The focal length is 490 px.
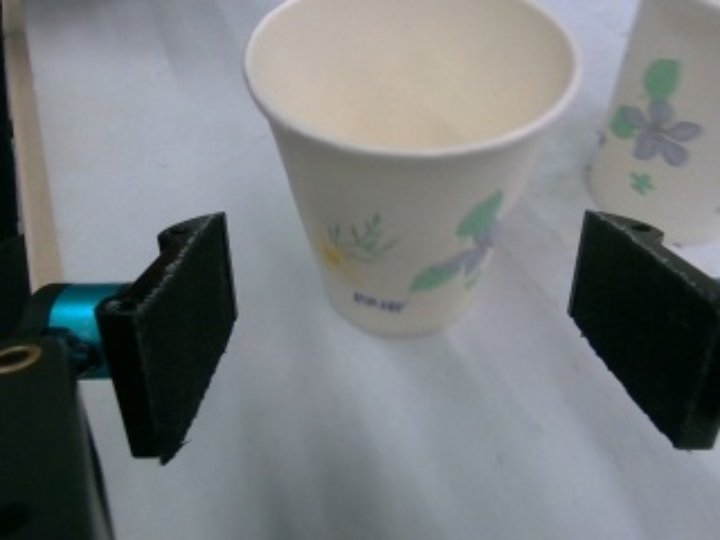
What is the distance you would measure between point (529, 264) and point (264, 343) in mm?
93

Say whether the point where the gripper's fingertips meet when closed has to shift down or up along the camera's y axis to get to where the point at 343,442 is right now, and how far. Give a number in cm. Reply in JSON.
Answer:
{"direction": "down", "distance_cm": 3.8}

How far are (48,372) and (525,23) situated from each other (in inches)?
4.65

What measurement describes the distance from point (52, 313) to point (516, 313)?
12.6cm

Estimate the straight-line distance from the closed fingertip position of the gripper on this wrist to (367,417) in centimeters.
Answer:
4.2

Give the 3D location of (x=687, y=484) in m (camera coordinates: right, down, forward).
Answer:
(0.084, 0.055, 0.123)

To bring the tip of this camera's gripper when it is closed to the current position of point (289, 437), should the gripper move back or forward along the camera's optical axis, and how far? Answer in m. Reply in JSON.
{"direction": "forward", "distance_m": 0.022}

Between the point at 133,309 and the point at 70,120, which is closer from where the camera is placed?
the point at 133,309

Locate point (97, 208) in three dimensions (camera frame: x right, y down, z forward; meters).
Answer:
(-0.102, -0.024, 0.191)

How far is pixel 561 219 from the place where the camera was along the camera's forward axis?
0.591 feet

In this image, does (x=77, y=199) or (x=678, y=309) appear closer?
(x=678, y=309)

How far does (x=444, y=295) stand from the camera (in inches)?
5.30

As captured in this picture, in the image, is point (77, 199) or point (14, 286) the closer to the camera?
point (77, 199)

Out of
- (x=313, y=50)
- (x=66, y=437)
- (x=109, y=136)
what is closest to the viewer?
(x=66, y=437)

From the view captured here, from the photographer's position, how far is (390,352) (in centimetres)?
14.9

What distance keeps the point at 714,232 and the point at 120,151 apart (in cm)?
23.4

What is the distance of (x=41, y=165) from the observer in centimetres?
20.9

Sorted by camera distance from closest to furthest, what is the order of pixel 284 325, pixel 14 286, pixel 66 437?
pixel 66 437 < pixel 284 325 < pixel 14 286

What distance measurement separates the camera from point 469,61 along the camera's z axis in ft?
0.422

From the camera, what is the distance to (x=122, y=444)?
13.4 cm

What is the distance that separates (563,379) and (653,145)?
0.078 metres

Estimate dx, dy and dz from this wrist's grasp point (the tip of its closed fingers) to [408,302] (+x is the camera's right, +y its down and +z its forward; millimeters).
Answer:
(3, 1, 22)

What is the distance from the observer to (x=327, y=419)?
0.137m

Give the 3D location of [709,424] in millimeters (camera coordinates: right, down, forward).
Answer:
(54, 24, 74)

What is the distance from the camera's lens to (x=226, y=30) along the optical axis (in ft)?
0.902

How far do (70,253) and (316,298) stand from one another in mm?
93

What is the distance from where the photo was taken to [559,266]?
6.56 inches
